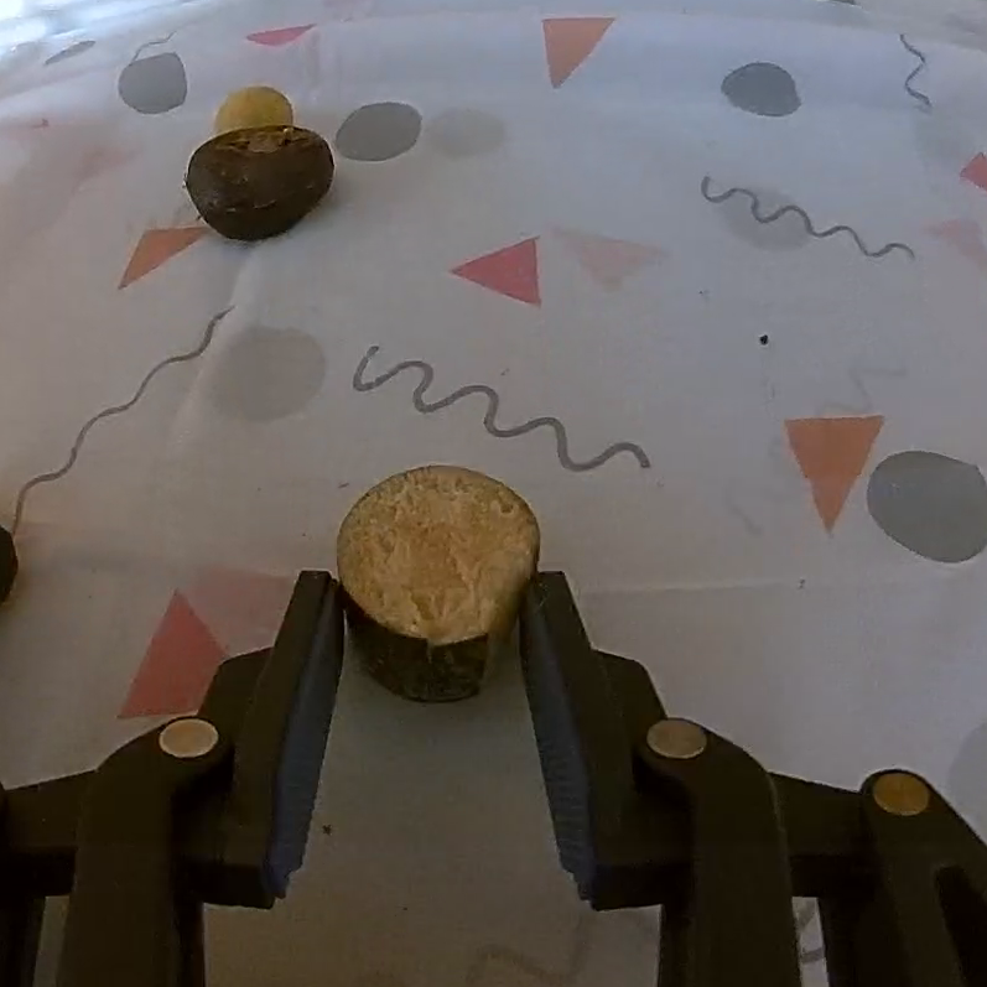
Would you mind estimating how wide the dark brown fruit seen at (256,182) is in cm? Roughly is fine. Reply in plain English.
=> The real width of the dark brown fruit seen at (256,182) is roughly 4 centimeters.
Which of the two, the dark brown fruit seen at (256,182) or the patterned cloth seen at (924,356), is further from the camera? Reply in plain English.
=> When the dark brown fruit seen at (256,182) and the patterned cloth seen at (924,356) are compared by camera distance, the farther is the dark brown fruit.
